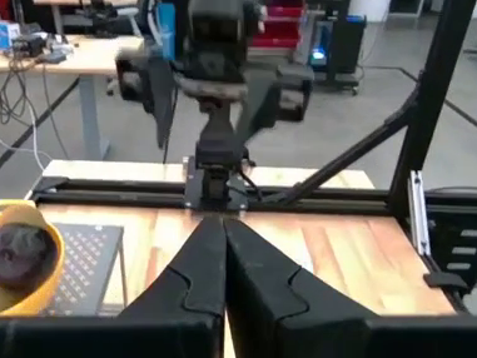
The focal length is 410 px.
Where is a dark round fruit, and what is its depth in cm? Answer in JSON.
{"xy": [23, 248], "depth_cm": 32.9}
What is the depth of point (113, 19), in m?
2.586
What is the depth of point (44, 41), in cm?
218.0
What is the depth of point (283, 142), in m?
3.030
